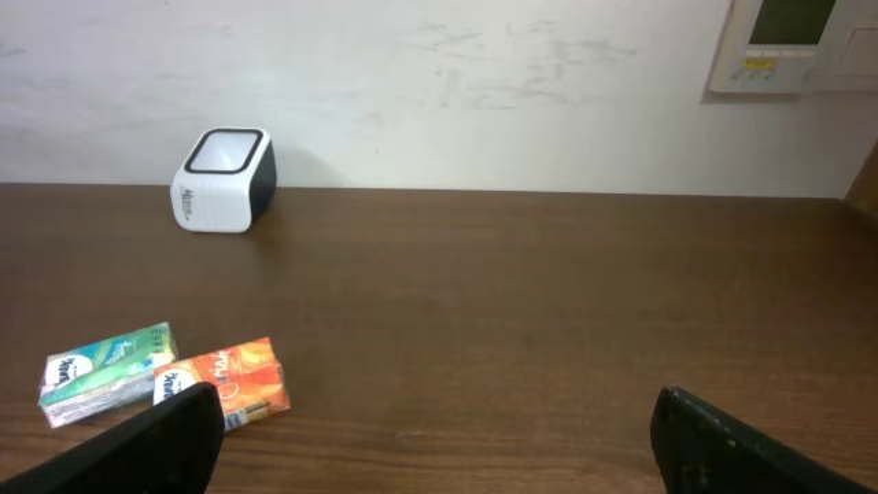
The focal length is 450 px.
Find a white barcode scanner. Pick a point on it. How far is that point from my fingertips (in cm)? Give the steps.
Where the fingertips would meet: pixel (434, 408), depth ~ 9.5 cm
White barcode scanner: pixel (224, 184), depth ~ 48.5 cm
Forward = object depth - fingertip depth = 48.5 - 9.5 = 39.0 cm
Right of the fingertips ~ -23.0 cm
Down from the fingertips ~ -10.1 cm
Straight-line distance = sqrt(forward**2 + right**2 + down**2) = sqrt(39.0**2 + (-23.0)**2 + (-10.1)**2) = 46.4 cm
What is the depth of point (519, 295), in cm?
41.5
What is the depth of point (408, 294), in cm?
41.4
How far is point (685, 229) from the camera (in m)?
0.535
